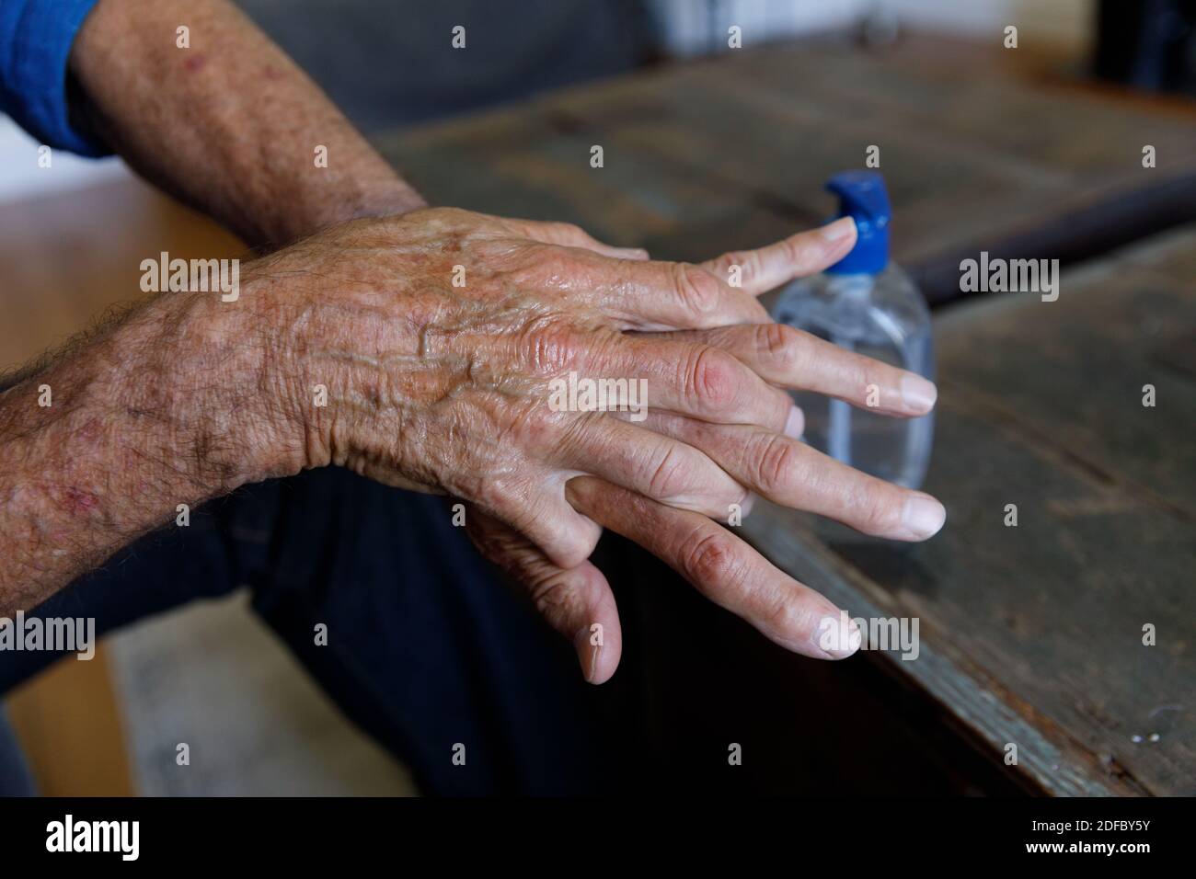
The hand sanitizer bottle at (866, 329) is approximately 0.07 meters in width.
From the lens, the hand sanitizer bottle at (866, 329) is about 0.72 meters away.
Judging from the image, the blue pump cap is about 0.05 meters long.
